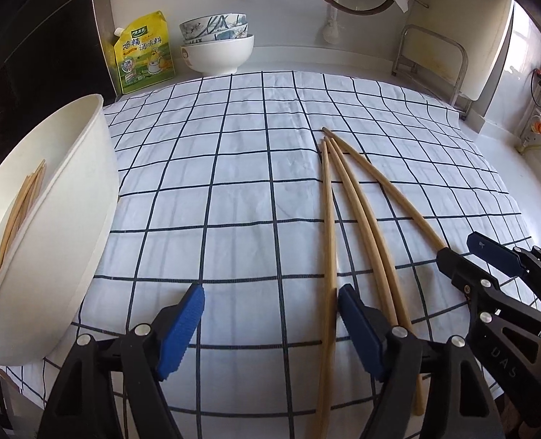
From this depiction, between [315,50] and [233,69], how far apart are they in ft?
0.68

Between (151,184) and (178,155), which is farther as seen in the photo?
(178,155)

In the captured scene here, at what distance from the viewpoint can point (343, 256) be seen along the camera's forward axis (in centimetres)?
13.2

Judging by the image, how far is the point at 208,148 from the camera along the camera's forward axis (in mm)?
196

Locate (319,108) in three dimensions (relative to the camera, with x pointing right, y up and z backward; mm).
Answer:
(61, 140, -248)

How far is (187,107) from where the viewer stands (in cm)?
25.5

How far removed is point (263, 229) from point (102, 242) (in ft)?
0.38

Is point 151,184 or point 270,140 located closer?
point 151,184

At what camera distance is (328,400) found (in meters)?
0.08

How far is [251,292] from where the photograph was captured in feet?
0.39

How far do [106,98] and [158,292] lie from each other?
0.45m

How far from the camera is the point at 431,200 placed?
6.36 inches

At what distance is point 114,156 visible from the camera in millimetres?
150

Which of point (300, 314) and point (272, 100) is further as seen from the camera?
point (272, 100)

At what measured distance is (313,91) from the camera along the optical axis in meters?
0.28

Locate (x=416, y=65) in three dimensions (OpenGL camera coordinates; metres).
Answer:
(0.393, 0.427, -0.391)

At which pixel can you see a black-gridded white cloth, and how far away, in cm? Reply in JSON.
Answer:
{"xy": [235, 188], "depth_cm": 16.4}

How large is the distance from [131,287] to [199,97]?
262mm
